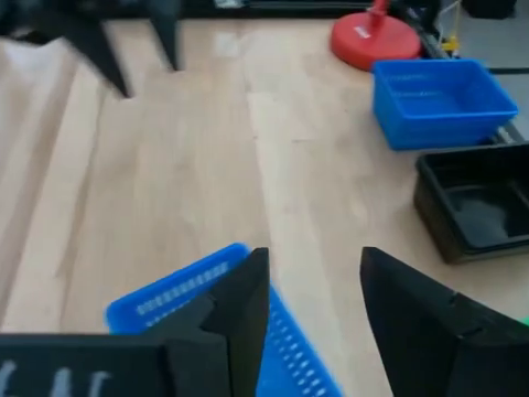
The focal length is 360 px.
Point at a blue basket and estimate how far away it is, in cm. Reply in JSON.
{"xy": [444, 105], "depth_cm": 50.7}
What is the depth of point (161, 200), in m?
0.378
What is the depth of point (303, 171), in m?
0.418
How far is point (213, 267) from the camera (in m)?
0.284
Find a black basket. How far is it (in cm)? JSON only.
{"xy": [503, 202], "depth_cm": 40.0}
